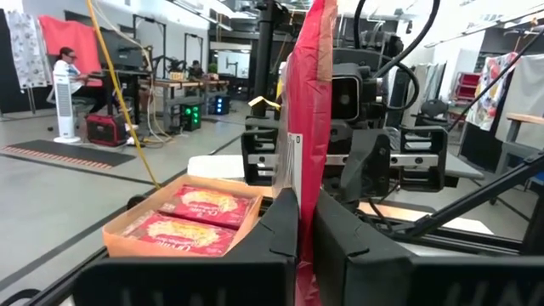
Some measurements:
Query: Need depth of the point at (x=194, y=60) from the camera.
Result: 539 centimetres
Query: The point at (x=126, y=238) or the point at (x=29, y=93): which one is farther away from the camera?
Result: The point at (x=29, y=93)
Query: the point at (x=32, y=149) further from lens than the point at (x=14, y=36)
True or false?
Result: False
